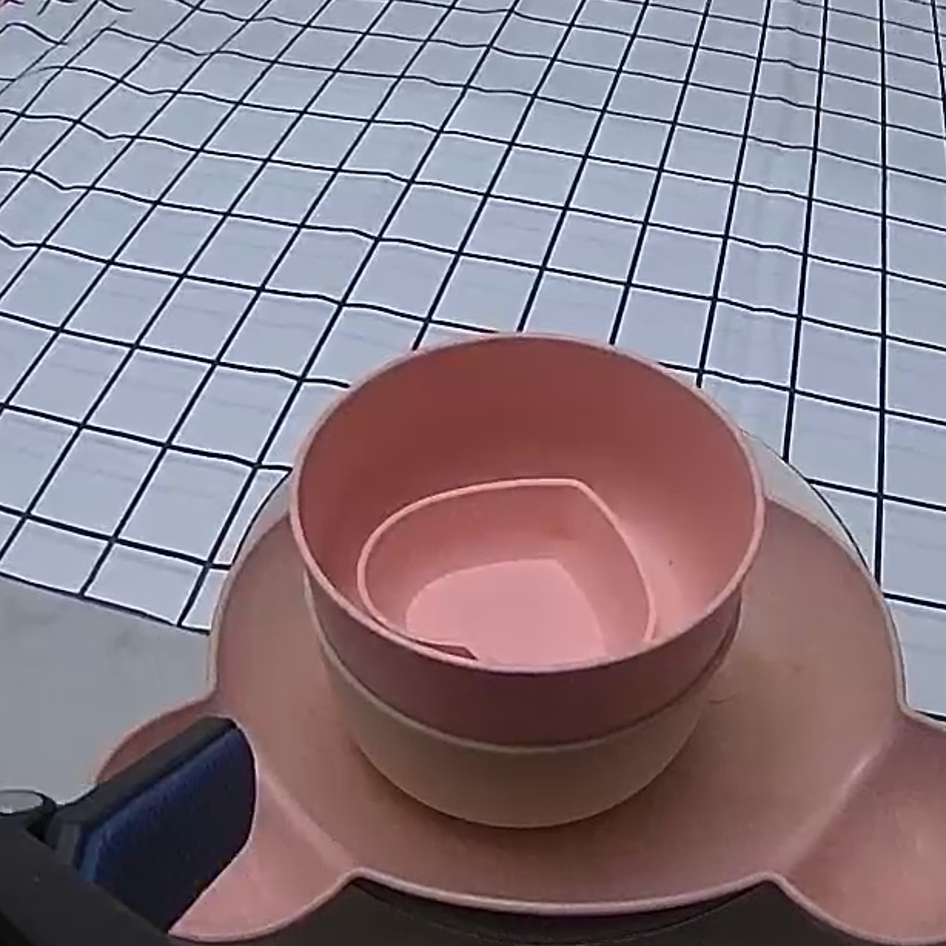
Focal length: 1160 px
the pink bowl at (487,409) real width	111 mm
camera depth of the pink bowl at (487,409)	312 mm
